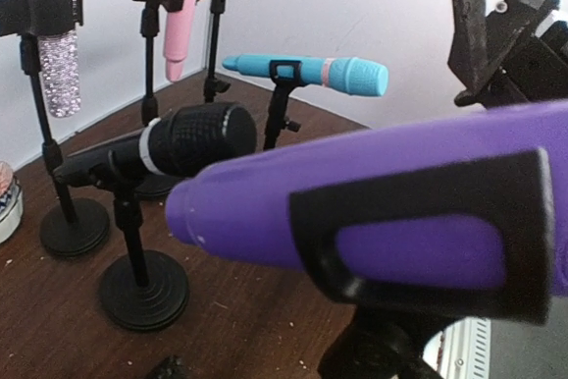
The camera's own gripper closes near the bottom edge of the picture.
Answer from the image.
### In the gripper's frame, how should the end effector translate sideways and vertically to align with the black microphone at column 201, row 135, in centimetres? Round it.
Go 5 centimetres to the left and 5 centimetres up.

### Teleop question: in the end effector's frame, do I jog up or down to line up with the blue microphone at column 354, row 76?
In gripper coordinates, pointing straight at the blue microphone at column 354, row 76 requires the gripper to move up.

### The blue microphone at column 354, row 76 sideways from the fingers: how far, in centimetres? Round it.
My estimate is 7 centimetres to the right.

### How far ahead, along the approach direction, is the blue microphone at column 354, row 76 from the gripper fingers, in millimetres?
About 300 millimetres.

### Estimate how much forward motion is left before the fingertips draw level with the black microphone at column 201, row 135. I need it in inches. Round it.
About 4 inches, forward only.

